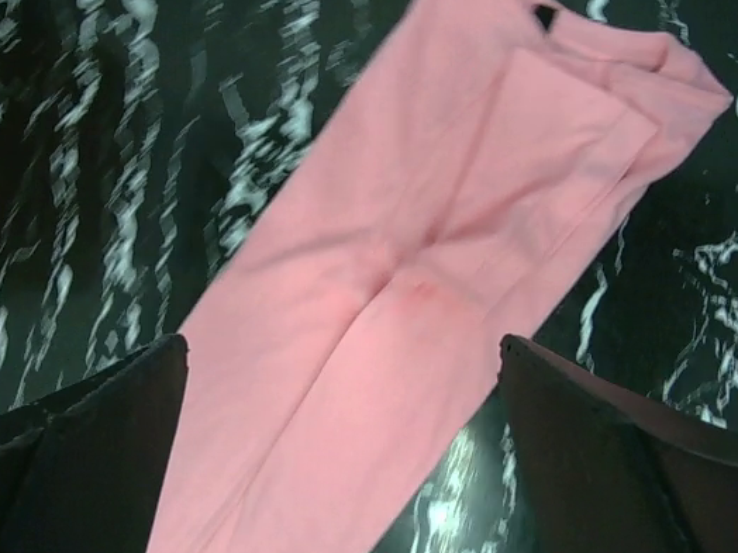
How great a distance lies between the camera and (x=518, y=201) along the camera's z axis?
1.227 ft

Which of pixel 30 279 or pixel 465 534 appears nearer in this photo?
pixel 465 534

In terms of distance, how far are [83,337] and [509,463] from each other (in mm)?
348

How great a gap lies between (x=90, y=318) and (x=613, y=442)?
44.6 centimetres

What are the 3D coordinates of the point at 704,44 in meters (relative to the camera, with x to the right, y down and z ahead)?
(0.218, -0.151, 0.364)

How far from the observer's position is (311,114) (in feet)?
1.340

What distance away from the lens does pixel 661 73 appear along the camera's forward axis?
36.2cm

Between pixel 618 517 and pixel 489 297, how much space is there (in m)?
0.301

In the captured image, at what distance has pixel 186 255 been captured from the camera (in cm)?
42.8

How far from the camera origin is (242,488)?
41.9 cm

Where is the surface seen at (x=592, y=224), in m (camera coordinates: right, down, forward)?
(0.148, -0.035, 0.371)

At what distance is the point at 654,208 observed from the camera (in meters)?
0.371

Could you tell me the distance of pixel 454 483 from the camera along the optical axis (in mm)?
397

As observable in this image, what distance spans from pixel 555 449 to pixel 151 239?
38.9cm

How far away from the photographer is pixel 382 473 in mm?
401

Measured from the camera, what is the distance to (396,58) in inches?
15.52

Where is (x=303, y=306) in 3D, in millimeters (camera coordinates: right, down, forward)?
(-49, 22, 407)

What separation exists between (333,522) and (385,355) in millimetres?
133

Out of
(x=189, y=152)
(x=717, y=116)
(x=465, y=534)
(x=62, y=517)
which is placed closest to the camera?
(x=62, y=517)

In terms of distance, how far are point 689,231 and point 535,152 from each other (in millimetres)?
112

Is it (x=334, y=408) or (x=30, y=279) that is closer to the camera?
(x=334, y=408)

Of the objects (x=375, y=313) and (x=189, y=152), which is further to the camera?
(x=189, y=152)

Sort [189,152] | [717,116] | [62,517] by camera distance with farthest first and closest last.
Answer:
[189,152], [717,116], [62,517]
